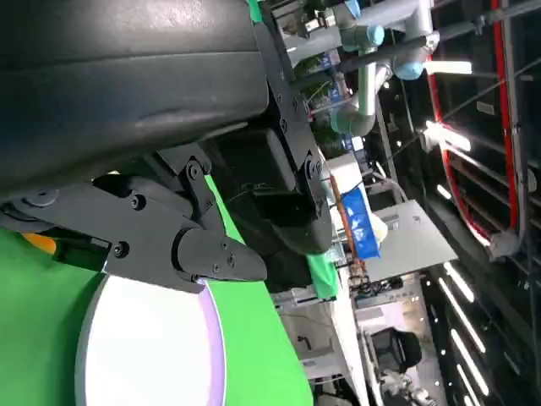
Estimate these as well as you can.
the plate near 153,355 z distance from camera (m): 0.295
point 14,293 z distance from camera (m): 0.200
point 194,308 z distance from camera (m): 0.369
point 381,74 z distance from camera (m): 1.608
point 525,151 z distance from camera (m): 3.995
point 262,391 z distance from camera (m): 0.511
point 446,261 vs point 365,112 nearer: point 446,261
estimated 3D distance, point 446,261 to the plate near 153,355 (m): 1.305
